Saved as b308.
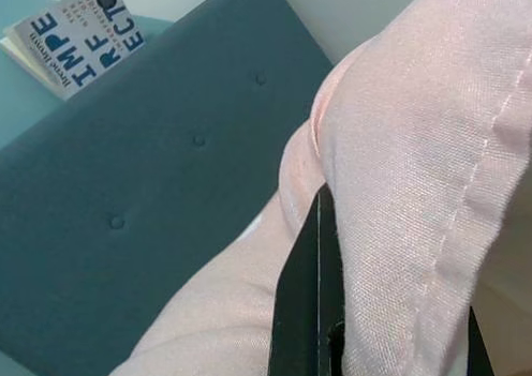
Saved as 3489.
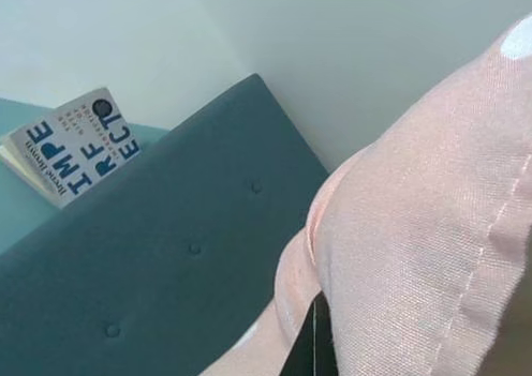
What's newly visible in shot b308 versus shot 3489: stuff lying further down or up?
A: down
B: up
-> A
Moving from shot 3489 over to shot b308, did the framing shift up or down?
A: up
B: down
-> B
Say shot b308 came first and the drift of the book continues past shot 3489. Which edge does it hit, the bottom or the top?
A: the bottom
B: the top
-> A
